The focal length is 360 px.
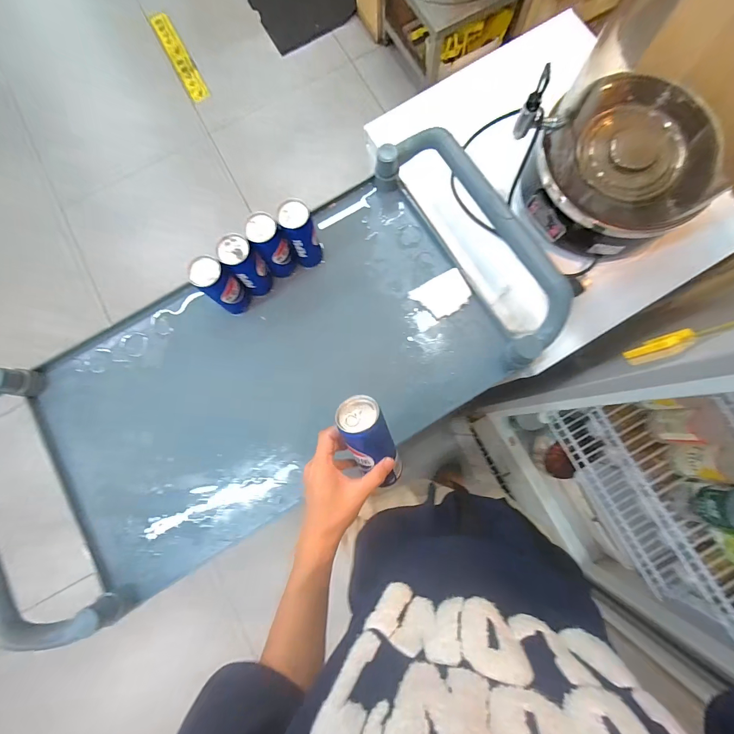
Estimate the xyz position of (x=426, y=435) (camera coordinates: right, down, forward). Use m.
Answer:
(0.244, 0.280, 1.471)

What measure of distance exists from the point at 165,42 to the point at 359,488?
2.388 meters

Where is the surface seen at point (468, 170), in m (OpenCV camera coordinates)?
(0.170, -0.331, 0.603)

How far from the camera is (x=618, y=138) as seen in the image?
599mm

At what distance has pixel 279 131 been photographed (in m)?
1.733

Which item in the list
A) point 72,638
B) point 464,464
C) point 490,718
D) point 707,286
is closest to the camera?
point 490,718

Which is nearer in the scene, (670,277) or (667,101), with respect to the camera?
(667,101)

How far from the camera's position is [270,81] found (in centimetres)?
174.7

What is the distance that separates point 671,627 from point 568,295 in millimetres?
756

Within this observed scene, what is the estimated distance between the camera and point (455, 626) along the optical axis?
0.296 metres

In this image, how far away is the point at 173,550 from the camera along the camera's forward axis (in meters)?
0.631

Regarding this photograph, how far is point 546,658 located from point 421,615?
10.3 centimetres

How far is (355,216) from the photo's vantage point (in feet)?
2.395

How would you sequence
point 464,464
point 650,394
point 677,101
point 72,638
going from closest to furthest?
point 650,394, point 72,638, point 677,101, point 464,464

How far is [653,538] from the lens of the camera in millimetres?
784

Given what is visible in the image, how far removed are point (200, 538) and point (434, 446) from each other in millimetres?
1010

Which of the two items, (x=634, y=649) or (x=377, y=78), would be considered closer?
(x=634, y=649)

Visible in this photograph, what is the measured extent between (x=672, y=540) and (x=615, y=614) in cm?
32.5

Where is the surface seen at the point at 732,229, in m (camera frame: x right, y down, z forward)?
(0.682, -0.257, 0.669)

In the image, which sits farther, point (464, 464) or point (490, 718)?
point (464, 464)

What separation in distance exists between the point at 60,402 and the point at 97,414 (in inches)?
2.77

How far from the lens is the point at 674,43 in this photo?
61.5 cm

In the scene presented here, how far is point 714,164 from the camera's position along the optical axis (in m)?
0.592
